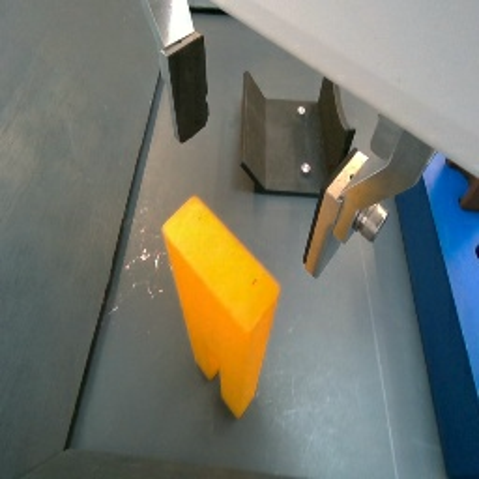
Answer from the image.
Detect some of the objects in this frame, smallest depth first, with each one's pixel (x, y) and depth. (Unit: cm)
- orange plastic block: [229, 300], 11.4 cm
- blue panel: [440, 238], 24.7 cm
- black metal bracket: [289, 146], 35.1 cm

